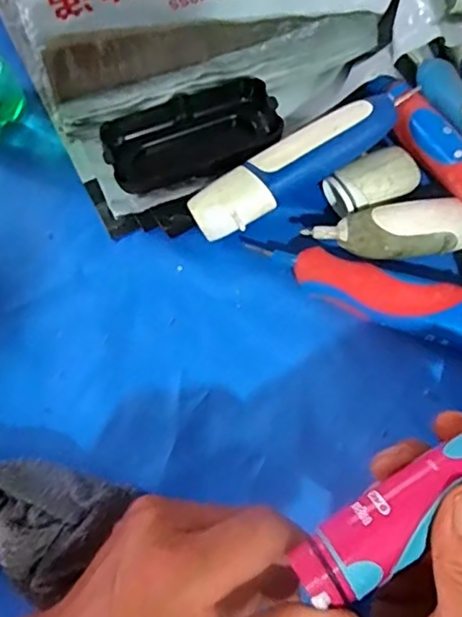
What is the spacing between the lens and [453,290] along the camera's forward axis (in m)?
0.33

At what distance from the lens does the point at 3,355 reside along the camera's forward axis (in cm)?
35.0

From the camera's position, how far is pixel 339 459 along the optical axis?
1.066ft

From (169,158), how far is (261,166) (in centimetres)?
6.8

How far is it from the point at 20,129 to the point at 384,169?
0.801 ft

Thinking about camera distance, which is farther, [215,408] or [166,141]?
[166,141]

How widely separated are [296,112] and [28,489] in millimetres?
286

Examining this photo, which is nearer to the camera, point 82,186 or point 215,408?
point 215,408

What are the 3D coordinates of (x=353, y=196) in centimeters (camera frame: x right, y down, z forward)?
(7.5, -6.8, 34.9)

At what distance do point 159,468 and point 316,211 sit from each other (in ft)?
0.60

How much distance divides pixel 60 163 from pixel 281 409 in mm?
220

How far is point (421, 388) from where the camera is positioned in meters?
0.34

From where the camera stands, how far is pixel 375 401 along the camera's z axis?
33.5 cm

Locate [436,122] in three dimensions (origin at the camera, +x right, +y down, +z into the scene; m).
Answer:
(0.126, -0.114, 0.345)

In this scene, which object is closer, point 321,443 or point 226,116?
point 321,443

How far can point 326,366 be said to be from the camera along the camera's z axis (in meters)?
0.34

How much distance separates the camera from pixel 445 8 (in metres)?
0.37

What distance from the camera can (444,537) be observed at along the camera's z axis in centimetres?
23.0

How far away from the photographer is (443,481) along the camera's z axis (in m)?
0.24

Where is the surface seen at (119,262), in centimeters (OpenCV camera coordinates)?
(-7.0, -2.9, 36.6)
